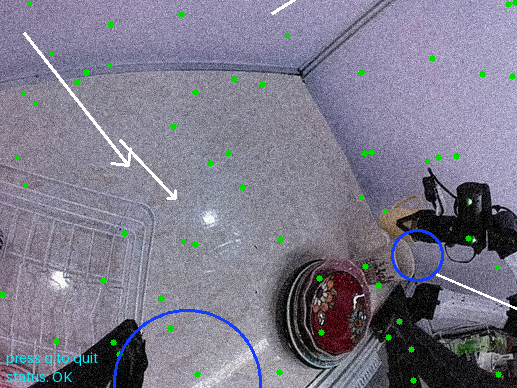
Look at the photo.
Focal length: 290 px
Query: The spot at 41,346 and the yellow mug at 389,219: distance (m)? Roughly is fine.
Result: 0.70
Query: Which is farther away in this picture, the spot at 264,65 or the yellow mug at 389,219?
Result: spot at 264,65
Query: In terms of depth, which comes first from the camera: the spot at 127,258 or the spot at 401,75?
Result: spot at 127,258
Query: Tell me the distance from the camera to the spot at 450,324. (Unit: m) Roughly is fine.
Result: 0.74
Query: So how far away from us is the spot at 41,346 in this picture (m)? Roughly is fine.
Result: 0.26
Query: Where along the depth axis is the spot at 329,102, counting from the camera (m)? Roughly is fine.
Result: 0.90
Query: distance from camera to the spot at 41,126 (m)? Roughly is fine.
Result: 0.36
